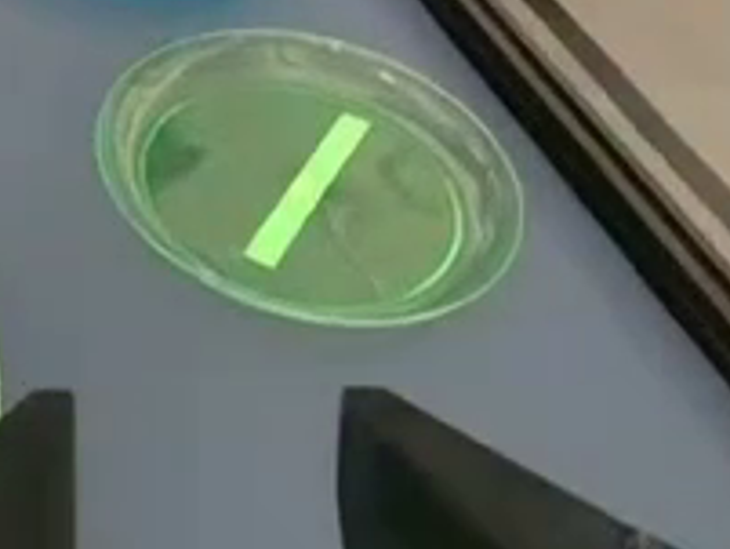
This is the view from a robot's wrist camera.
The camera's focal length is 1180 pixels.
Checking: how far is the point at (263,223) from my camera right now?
The camera is 41.1 centimeters from the point at (263,223).
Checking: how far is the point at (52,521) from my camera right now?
The camera is 8.2 centimeters from the point at (52,521).
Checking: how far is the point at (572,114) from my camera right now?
The camera is 48.8 centimeters from the point at (572,114).
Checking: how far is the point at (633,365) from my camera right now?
The camera is 41.6 centimeters from the point at (633,365).
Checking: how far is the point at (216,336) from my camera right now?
The camera is 37.0 centimeters from the point at (216,336).
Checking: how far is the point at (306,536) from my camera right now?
The camera is 32.9 centimeters from the point at (306,536).
